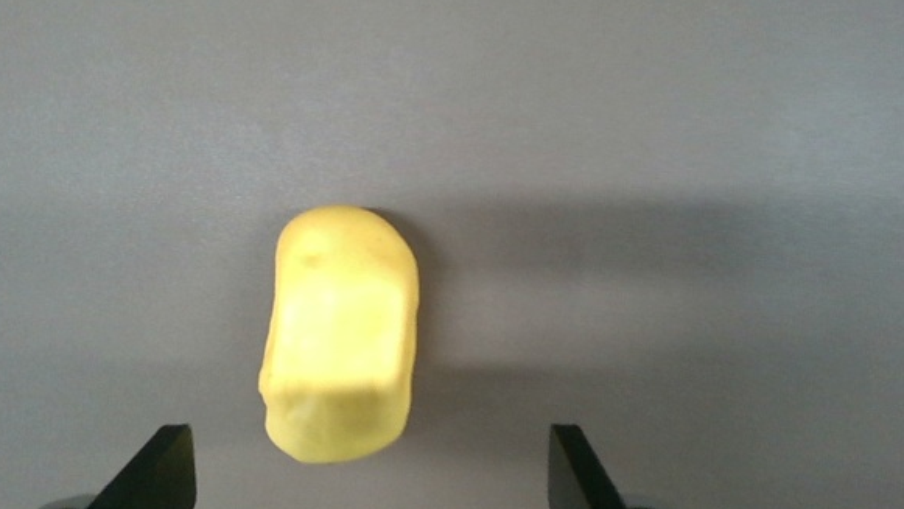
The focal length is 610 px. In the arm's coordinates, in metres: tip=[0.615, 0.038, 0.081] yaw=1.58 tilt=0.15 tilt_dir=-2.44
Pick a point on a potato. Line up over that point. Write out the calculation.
Potato: at (339, 332)
Where the gripper would land: (387, 432)
Error right in the image ≈ -0.014 m
Error up in the image ≈ 0.033 m
Image right, in the arm's axes = (cos(yaw), sin(yaw)) = (cos(1.58), sin(1.58)) = (-0.009, 1.000)
Image up, in the arm's axes = (-sin(yaw), cos(yaw)) = (-1.000, -0.009)
Move = error right * image right + error up * image up = -0.014 * (-0.009, 1.000) + 0.033 * (-1.000, -0.009) = (-0.033, -0.014) m
Target = tip + move = (0.615, 0.038) + (-0.033, -0.014) = (0.582, 0.024) m
Distance to move = sqrt((-0.033)^2 + (-0.014)^2) = 0.036 m
Lined up before the move (within 0.02 m)? 0.036 >= 0.02, so no
